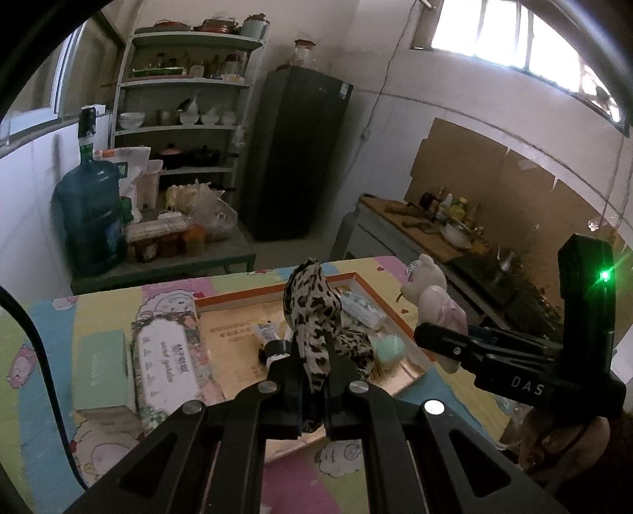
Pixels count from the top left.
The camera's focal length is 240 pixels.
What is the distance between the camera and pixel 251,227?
2.01m or so.

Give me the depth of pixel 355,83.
Looks like 1.61m.

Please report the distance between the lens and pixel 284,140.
Depth: 1.57m.

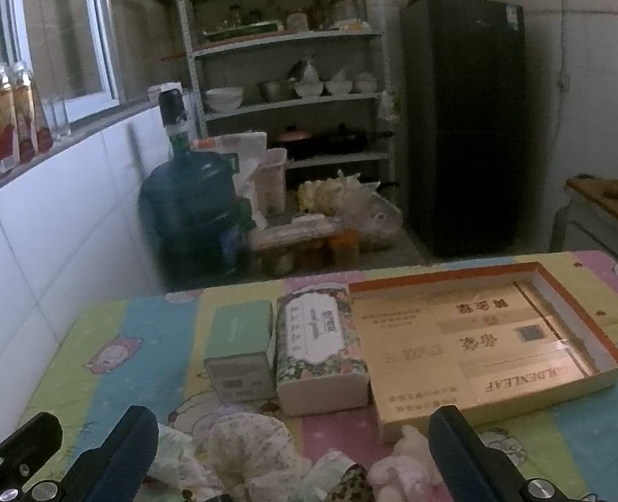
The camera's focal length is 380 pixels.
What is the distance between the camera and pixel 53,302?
0.53m or so.

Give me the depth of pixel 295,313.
Looks like 0.41m.

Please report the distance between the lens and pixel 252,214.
Depth: 1.44m.

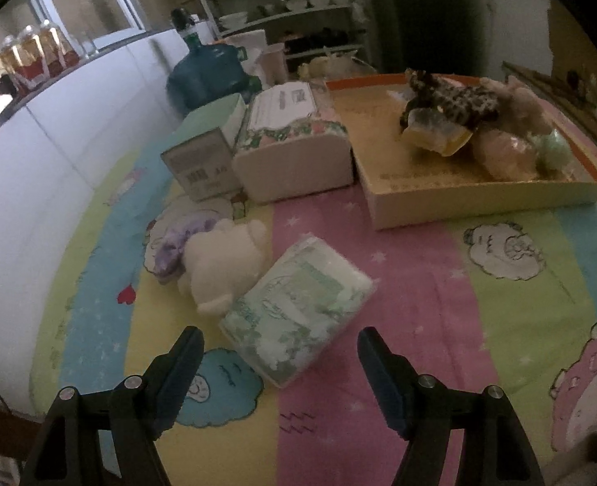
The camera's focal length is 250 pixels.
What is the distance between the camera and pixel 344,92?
0.28m or so.

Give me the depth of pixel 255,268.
Looks like 0.14m.

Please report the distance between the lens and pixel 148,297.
Depth: 0.18m.

